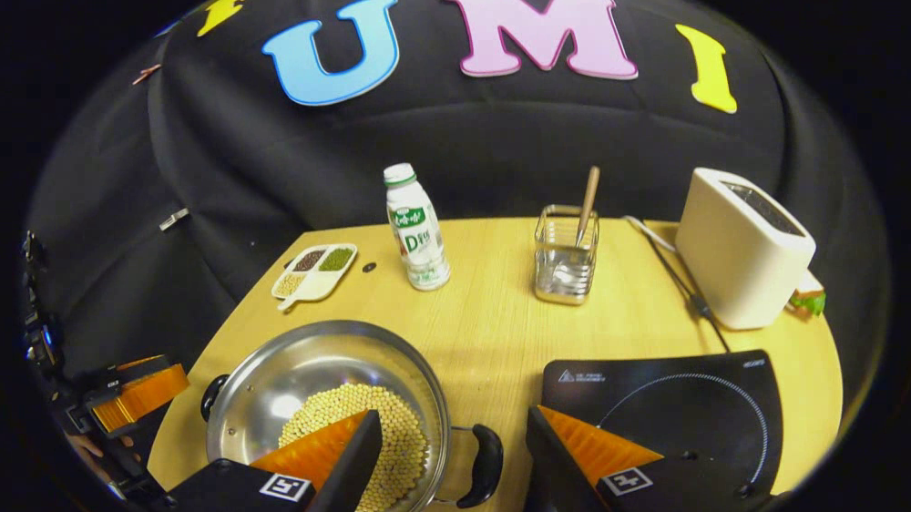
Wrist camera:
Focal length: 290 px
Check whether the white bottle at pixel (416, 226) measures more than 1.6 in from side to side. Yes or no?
yes
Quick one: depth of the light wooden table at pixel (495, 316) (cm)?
38.5 cm
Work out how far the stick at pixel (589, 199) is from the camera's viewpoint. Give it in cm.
35.8 cm
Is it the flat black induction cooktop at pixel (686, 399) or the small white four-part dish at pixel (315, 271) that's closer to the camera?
the flat black induction cooktop
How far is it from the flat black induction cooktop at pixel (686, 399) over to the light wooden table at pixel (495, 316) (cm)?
26.5 cm
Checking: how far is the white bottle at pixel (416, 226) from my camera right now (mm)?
375 mm
